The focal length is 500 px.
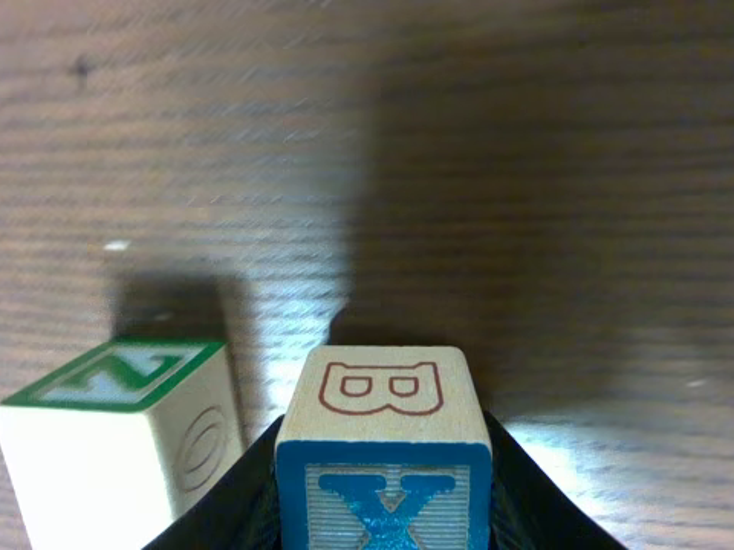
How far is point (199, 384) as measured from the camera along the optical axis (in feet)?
0.319

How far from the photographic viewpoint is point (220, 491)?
65 mm

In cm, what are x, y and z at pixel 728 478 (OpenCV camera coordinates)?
(6.8, 3.8, 9.1)

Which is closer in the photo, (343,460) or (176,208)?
(343,460)

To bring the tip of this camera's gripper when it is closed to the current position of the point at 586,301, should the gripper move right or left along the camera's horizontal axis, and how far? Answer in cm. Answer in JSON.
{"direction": "right", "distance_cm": 3.8}

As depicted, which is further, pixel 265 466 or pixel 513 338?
pixel 513 338

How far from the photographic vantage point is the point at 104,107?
9.8 cm

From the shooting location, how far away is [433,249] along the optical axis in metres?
0.091

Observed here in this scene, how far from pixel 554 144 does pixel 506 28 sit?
0.067 ft

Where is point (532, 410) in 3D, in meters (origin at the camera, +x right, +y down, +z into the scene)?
(0.032, 0.026, 0.095)

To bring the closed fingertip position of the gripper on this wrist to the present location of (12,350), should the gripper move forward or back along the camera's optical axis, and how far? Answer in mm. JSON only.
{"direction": "forward", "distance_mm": 25}

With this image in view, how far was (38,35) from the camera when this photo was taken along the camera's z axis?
97 millimetres

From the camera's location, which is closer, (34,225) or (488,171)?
(488,171)

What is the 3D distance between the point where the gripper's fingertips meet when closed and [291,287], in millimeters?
36

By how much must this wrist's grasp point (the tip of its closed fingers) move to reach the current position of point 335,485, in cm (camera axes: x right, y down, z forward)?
(-0.6, -0.3, -2.1)

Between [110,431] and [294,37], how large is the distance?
0.074 m

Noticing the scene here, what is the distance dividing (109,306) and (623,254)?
0.105 m

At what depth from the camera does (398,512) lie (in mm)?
74

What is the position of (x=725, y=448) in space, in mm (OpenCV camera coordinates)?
(66, 32, 89)

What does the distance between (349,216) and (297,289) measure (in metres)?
0.019

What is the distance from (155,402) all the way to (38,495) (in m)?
0.028

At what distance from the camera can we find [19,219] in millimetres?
109

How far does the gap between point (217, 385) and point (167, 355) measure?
1.2cm

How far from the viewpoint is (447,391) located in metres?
0.084

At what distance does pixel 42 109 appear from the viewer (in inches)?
3.98
